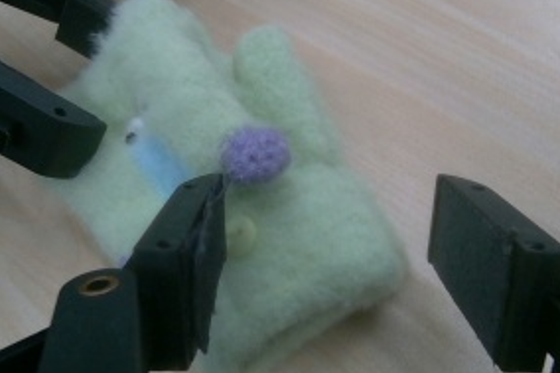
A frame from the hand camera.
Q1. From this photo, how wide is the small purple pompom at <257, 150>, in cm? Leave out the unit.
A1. 1.7

